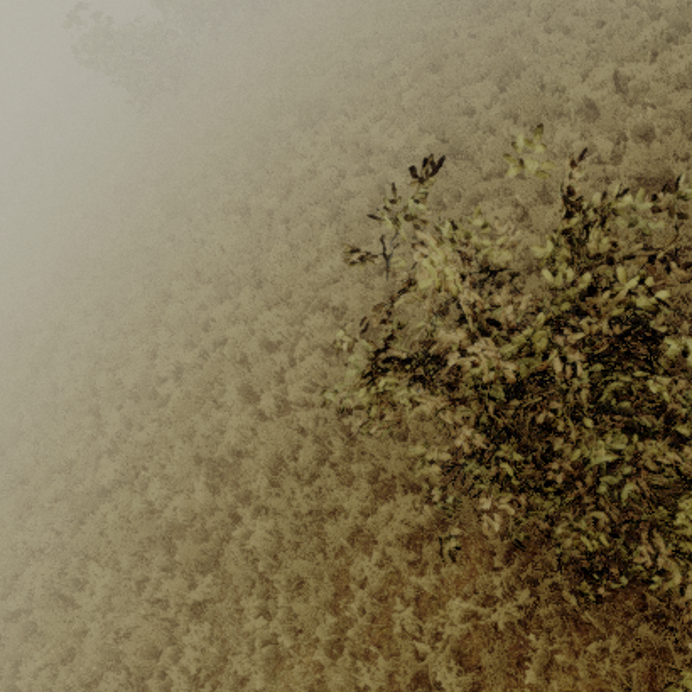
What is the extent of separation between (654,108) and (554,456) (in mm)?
8342

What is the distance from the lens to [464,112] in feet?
41.2

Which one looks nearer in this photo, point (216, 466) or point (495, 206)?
point (495, 206)

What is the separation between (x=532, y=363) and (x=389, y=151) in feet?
35.2

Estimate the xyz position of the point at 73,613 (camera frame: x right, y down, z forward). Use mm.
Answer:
(-4876, 4703, 9834)

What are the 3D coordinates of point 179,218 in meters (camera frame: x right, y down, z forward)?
(-5.57, -4.27, 17.34)

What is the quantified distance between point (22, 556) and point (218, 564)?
5402mm

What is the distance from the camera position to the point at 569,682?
19.8 ft

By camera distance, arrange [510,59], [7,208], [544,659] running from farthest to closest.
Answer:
[7,208], [510,59], [544,659]

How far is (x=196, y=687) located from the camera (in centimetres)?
821

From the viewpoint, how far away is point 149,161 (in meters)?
22.0

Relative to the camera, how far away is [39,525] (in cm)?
1200

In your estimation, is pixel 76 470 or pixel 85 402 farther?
pixel 85 402

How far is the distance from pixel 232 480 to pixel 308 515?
2.36 m

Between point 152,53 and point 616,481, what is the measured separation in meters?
30.2

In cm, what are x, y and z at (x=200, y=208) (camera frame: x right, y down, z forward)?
(-473, -445, 1676)

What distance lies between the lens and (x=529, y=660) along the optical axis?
635 centimetres

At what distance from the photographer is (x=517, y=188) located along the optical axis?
9.51m

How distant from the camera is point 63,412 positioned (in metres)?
14.1

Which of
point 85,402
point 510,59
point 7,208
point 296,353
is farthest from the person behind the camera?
point 7,208

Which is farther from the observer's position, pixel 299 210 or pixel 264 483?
pixel 299 210

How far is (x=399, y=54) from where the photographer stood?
51.8ft

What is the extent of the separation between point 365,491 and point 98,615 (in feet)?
17.2
